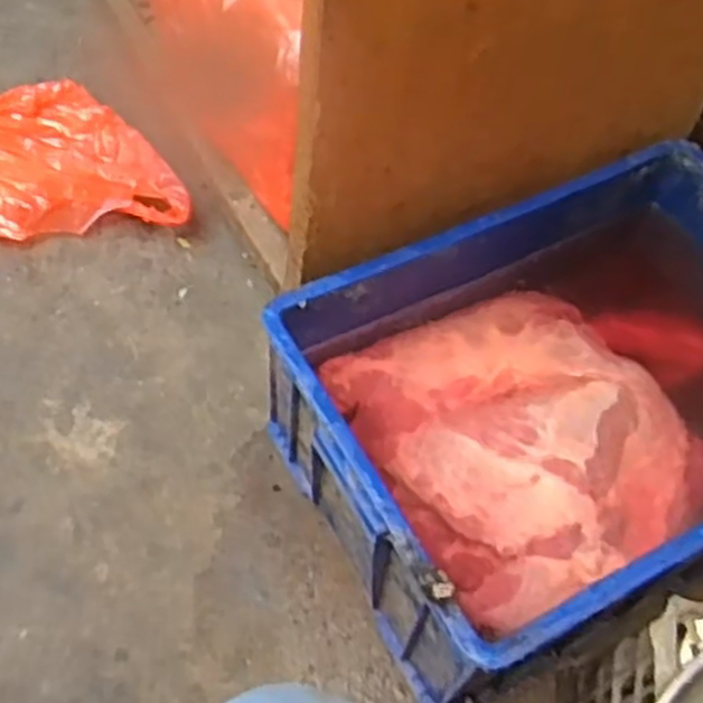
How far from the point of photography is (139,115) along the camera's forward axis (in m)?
1.27

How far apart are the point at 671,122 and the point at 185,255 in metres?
0.59

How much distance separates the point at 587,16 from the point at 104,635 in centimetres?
72.8

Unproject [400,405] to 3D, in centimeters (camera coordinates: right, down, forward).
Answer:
(4.5, 5.1, 89.9)

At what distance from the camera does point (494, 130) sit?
83.1 centimetres

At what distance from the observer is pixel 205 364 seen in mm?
1036

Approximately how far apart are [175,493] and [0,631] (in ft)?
0.72

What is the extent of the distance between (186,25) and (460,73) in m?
0.34

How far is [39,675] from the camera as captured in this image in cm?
83.6

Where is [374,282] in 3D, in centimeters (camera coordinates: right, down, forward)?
(2.0, -7.0, 86.0)

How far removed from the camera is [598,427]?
2.907 feet

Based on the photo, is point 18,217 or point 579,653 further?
point 18,217

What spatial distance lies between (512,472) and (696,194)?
0.38 meters

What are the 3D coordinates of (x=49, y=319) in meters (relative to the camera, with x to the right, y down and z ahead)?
(-0.374, -0.039, 1.036)

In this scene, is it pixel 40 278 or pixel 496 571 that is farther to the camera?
pixel 40 278

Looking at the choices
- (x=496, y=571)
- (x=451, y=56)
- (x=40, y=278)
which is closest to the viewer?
(x=451, y=56)

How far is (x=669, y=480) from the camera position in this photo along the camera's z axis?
88.6cm

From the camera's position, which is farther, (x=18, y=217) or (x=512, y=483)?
(x=18, y=217)

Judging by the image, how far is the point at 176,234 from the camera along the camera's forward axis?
3.686 feet

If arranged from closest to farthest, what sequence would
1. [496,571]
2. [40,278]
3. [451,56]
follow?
1. [451,56]
2. [496,571]
3. [40,278]

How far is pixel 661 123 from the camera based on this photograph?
3.192 feet

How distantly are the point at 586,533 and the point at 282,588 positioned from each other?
0.29 m

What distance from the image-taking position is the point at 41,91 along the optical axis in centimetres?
119.0
